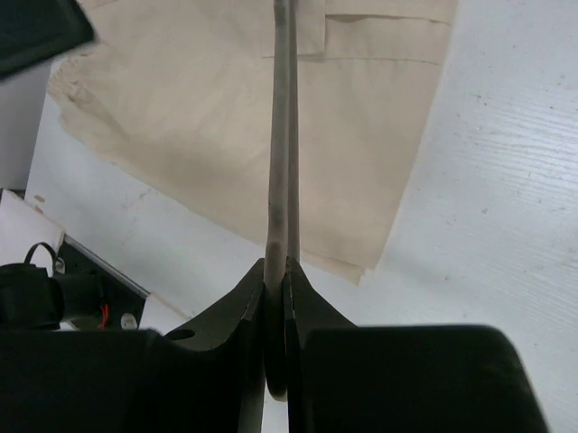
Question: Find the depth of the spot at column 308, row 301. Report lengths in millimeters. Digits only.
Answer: 96

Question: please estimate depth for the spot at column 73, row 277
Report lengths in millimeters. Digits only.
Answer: 475

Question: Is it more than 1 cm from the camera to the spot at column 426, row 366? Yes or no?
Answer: Yes

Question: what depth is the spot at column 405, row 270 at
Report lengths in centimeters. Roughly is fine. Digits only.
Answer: 32

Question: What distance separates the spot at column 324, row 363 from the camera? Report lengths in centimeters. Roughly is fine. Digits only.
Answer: 3

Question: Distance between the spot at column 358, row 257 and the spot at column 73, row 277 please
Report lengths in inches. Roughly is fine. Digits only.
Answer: 15

